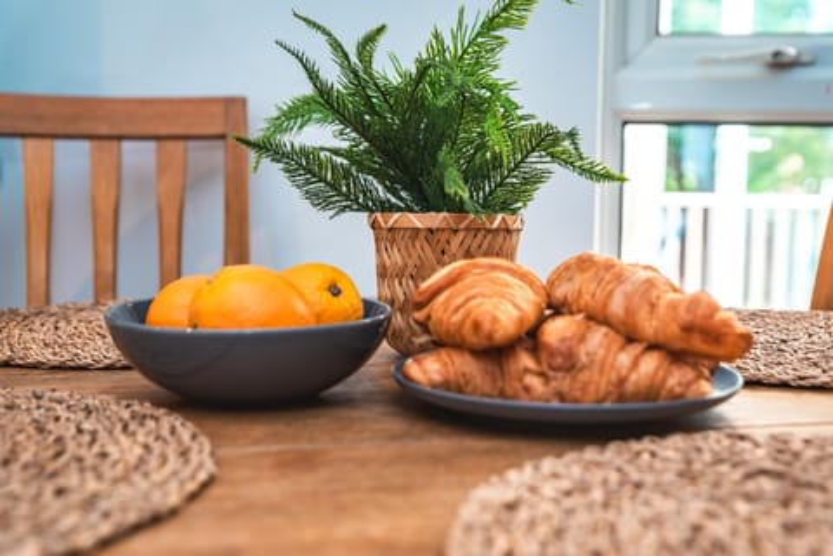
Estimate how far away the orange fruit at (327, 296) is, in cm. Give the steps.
Opposite edges: (306, 262), (350, 321)
Physical size ≈ 5.7 cm
Apparent size = √((350 − 306)² + (321 − 262)²) = 74 px
Focal length ≈ 860 px
Distance = focal length × physical size ÷ apparent size = 860 × 5.7 ÷ 74 = 66.2 cm
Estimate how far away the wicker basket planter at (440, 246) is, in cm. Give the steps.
Opposite edges: (368, 225), (523, 225)
Physical size ≈ 14.1 cm
Apparent size = 523 − 368 = 155 px
Distance = focal length × physical size ÷ apparent size = 860 × 14.1 ÷ 155 = 78.2 cm
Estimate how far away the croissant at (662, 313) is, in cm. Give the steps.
Opposite edges: (551, 271), (752, 344)
Physical size ≈ 13.4 cm
Apparent size = √((752 − 551)² + (344 − 271)²) = 214 px
Distance = focal length × physical size ÷ apparent size = 860 × 13.4 ÷ 214 = 53.9 cm
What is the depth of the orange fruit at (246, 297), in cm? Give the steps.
Opposite edges: (191, 311), (313, 311)
Physical size ≈ 8.7 cm
Apparent size = 313 − 191 = 122 px
Distance = focal length × physical size ÷ apparent size = 860 × 8.7 ÷ 122 = 61.3 cm
